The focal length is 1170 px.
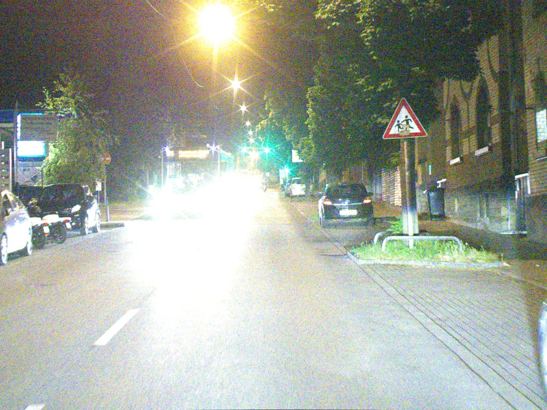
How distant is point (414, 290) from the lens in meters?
16.3

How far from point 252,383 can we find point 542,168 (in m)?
20.9

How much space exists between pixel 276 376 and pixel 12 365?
2427mm

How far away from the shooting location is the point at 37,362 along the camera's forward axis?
1024 cm

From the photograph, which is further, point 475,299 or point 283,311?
point 475,299

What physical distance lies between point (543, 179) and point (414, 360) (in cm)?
1631

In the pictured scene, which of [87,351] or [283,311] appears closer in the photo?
[87,351]

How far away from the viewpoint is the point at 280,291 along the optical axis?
1641 centimetres

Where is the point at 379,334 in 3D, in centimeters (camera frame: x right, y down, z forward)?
(106, 129, 1174)

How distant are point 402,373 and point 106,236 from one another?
24.3 m

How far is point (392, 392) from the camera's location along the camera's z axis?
28.0 feet

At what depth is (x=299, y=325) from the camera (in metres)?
12.5

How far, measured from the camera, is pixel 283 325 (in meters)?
12.6

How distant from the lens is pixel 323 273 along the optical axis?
1942 cm

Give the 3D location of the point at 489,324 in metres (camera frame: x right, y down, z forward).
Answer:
(2.27, 1.25, 12.31)

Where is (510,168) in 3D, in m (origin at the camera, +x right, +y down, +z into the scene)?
(5.88, -0.90, 29.06)

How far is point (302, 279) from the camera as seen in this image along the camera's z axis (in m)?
18.3

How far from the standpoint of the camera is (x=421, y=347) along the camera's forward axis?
1081 centimetres

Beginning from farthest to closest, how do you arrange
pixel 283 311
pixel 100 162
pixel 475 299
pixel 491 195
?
pixel 100 162
pixel 491 195
pixel 475 299
pixel 283 311

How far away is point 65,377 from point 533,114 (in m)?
21.2

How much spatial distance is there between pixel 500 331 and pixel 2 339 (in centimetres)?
504

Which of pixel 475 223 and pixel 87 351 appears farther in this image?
pixel 475 223

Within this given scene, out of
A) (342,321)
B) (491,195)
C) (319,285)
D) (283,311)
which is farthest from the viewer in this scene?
(491,195)
